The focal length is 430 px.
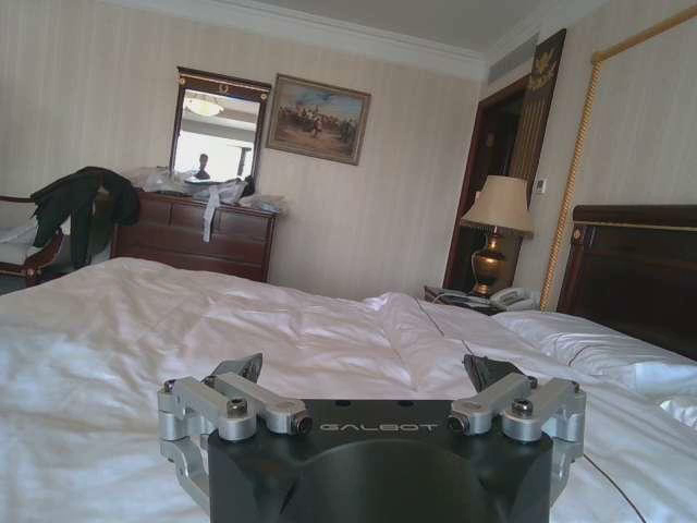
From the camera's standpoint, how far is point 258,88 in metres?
3.508

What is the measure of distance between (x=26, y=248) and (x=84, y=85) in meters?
1.476

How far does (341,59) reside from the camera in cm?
360.8

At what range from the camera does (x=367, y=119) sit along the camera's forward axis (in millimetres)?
3694

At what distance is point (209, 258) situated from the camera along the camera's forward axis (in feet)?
10.600

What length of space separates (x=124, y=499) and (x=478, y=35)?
3.839 m

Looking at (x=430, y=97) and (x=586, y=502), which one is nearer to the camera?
(x=586, y=502)

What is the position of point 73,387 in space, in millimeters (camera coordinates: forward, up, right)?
(691, -201, -442)

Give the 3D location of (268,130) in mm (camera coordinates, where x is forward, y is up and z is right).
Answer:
(3612, 1145, -638)

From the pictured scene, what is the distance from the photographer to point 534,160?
2.688 meters

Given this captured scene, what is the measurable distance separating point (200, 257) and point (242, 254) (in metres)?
0.309

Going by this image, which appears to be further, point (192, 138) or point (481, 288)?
point (192, 138)

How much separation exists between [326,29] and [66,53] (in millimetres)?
2096

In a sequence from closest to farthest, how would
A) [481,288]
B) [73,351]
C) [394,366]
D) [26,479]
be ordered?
[26,479], [73,351], [394,366], [481,288]

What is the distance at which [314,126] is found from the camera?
3651 millimetres

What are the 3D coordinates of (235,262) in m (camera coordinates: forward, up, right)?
(3.257, 0.022, -0.823)

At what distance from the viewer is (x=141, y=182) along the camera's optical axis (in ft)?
10.462

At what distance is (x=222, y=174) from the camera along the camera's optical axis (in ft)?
11.781

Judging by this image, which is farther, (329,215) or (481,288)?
(329,215)

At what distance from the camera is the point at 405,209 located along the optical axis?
3849mm

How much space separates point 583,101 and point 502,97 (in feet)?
3.537

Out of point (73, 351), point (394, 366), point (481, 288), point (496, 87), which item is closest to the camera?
point (73, 351)

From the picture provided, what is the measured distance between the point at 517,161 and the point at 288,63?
80.51 inches
